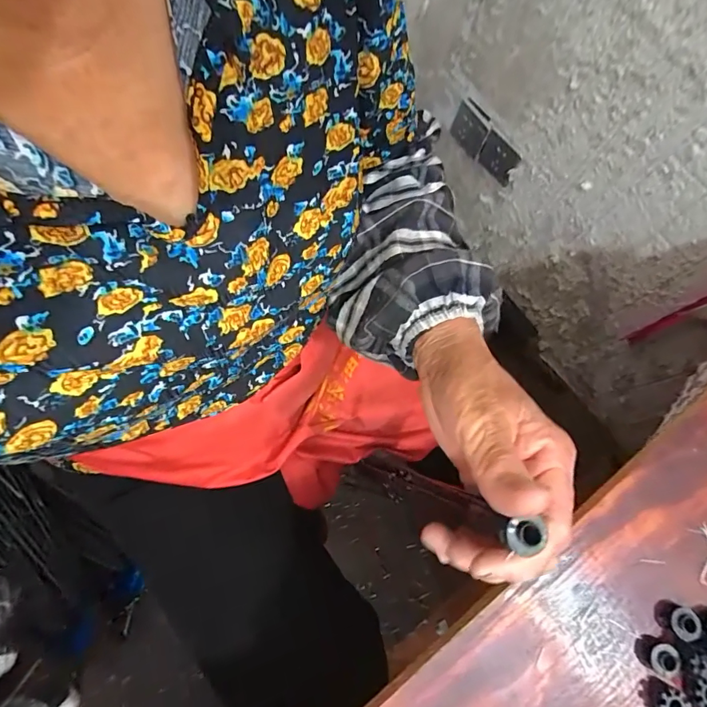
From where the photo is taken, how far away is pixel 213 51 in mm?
153

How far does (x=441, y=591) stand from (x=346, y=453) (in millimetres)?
631

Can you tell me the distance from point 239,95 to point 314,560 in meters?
0.438

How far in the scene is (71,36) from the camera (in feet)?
0.441

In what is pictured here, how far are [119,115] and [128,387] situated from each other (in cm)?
13.1

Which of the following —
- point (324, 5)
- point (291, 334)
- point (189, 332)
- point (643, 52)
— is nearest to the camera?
point (324, 5)

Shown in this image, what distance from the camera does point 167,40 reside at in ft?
0.495

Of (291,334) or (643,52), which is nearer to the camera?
(291,334)

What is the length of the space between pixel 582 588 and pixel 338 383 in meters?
0.286

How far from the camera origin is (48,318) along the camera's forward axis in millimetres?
179

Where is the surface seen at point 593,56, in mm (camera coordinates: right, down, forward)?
(342, -424, 616)

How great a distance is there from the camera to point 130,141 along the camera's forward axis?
163 mm

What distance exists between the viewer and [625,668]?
10.87 inches

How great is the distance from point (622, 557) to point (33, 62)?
399 millimetres

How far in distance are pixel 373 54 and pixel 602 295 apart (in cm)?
82.6

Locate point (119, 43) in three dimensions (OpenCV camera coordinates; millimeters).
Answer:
(-78, -103, 144)

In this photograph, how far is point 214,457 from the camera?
0.383m

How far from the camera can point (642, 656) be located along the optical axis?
10.92 inches

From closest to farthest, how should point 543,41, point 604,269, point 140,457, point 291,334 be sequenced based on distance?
point 291,334 → point 140,457 → point 543,41 → point 604,269

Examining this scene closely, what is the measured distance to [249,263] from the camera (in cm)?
22.1

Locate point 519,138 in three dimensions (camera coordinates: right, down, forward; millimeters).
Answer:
(312, -404, 812)

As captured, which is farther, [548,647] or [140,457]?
[140,457]

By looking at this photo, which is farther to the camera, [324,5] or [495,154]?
[495,154]
